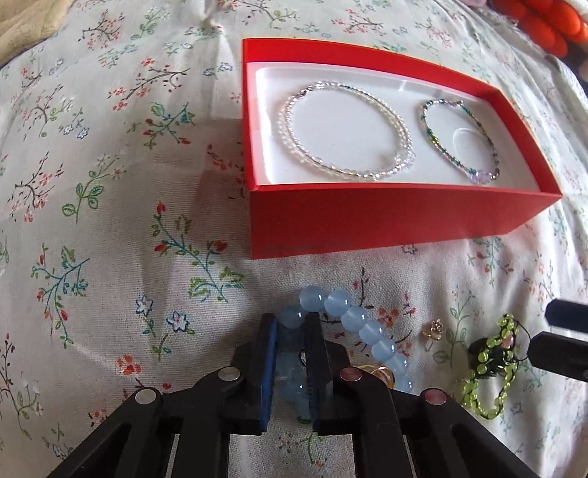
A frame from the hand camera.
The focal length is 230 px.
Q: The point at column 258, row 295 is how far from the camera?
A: 0.117 m
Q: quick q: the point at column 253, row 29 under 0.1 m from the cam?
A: no
